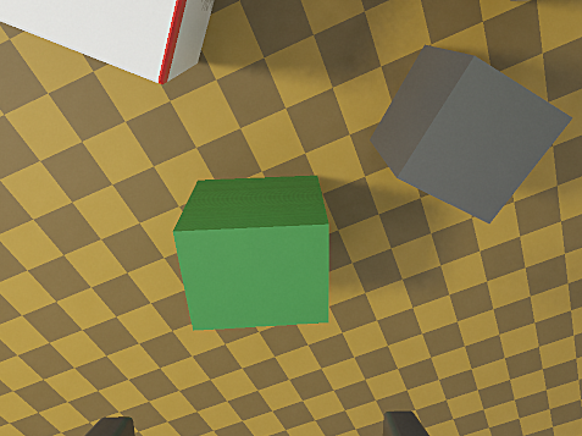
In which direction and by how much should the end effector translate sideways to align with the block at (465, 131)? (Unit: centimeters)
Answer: 6.8 cm right
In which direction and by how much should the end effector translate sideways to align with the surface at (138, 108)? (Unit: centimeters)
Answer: 6.1 cm left
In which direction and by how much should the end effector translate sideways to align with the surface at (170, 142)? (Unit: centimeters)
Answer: 5.0 cm left
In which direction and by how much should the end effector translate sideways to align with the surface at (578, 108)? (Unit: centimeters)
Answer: 14.2 cm right
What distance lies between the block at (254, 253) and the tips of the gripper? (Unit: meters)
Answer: About 0.074 m
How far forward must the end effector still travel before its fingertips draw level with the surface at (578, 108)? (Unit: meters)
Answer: About 0.116 m
